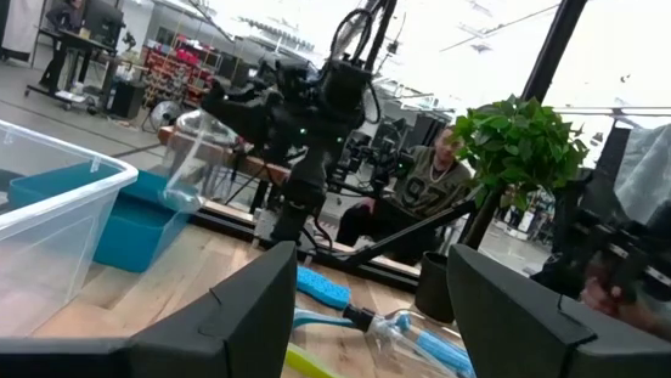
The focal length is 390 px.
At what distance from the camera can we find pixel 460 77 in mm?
4545

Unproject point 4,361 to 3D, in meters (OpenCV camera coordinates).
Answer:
(-0.028, 0.015, 0.034)

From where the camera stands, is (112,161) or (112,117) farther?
(112,117)

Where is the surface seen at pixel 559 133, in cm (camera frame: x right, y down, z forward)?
(35.5, -8.8, 61.3)

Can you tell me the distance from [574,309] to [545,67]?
747mm

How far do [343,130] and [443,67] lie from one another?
441.8cm

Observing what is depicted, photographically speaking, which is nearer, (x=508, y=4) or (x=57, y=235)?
(x=57, y=235)

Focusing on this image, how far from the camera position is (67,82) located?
466.7 centimetres

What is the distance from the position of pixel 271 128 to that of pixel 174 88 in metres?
4.815

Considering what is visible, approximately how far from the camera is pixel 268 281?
80 mm

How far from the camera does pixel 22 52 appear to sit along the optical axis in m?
4.489

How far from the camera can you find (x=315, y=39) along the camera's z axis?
4.818 metres

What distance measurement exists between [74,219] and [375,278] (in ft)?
1.942

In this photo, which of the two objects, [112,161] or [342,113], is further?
[342,113]

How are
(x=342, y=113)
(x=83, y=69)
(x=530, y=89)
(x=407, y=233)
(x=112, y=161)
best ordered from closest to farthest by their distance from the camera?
(x=112, y=161) → (x=342, y=113) → (x=530, y=89) → (x=407, y=233) → (x=83, y=69)

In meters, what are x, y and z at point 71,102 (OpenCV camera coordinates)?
(-3.111, -1.015, 4.678)

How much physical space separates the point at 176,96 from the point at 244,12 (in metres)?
1.302

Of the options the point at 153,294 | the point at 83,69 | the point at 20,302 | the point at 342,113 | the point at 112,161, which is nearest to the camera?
the point at 20,302

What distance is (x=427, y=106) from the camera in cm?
467.1

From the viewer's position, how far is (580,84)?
12.620 ft

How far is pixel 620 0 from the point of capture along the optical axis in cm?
308.7

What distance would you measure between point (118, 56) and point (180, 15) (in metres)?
0.877

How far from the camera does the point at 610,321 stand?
6.4 cm
